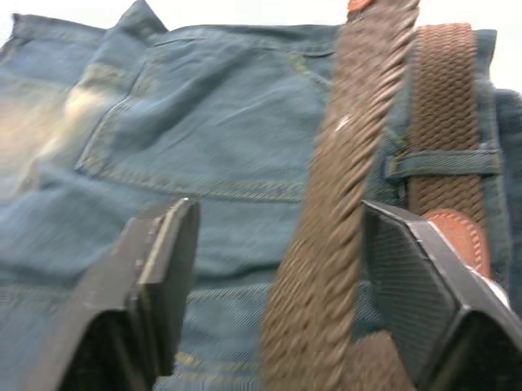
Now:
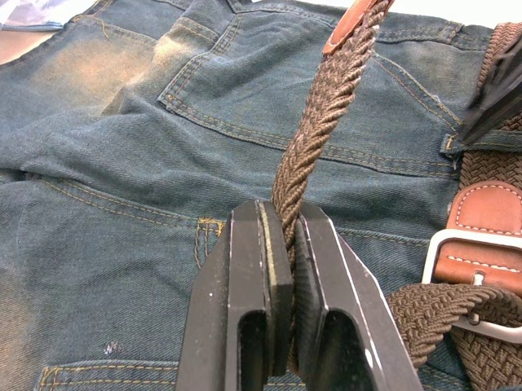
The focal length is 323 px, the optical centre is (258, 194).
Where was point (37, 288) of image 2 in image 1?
out of view
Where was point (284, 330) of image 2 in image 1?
on the gripper
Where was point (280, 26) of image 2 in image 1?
[202, 56]
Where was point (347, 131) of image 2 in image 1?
[288, 165]
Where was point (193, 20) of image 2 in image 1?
[105, 65]
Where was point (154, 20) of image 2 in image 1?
[67, 65]
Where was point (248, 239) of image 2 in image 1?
moved
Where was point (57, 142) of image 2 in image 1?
out of view
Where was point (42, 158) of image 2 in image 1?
out of view
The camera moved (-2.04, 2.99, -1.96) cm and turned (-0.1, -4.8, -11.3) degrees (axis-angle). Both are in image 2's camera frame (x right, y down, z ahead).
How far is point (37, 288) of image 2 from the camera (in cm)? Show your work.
Same point in image 1: out of view, so can't triangulate
Estimated depth ≈ 18.7 cm
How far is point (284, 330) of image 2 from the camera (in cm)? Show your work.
Same point in image 1: it moves with the camera, so can't triangulate
Estimated depth ≈ 6.4 cm
